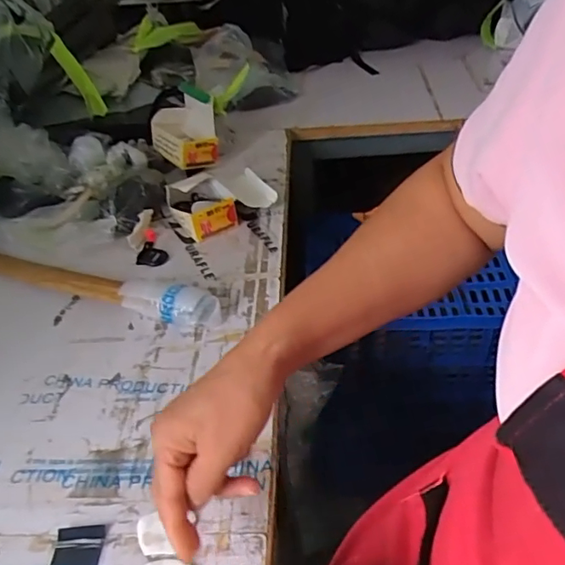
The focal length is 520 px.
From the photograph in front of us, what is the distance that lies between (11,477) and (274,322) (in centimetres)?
29.7

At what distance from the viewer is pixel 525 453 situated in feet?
0.66

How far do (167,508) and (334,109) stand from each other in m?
0.93

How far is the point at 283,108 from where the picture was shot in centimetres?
105.4

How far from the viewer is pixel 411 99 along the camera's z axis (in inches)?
43.00

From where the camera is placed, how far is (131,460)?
0.46 metres

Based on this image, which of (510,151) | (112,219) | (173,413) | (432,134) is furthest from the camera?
(432,134)

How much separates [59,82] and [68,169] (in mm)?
198

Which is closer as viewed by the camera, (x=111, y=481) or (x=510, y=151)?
(x=510, y=151)

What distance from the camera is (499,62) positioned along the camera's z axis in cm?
117.4

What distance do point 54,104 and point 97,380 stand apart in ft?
1.92

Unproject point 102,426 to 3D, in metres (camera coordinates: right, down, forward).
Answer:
(-0.172, 0.138, 0.488)

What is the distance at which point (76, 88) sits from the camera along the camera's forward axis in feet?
3.00

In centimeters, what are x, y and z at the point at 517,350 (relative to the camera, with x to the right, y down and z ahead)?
(10.0, 2.9, 22.0)

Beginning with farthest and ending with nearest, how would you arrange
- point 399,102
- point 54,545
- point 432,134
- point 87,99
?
point 399,102, point 432,134, point 87,99, point 54,545

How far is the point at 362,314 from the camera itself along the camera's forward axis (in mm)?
376

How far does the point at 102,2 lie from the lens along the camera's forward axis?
1.05 metres

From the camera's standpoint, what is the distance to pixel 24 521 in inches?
16.53

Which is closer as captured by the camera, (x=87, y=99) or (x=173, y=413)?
(x=173, y=413)

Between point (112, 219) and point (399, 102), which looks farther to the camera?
point (399, 102)

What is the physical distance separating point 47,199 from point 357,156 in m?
0.56

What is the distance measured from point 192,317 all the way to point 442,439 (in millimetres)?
655

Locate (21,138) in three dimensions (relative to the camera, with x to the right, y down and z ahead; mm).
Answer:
(-384, -211, 775)
